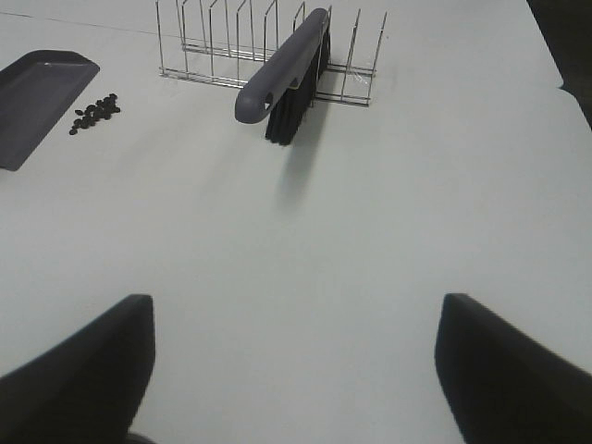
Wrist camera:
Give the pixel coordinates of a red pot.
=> Not in the image.
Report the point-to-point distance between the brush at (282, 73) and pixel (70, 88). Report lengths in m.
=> Approx. 0.334 meters.
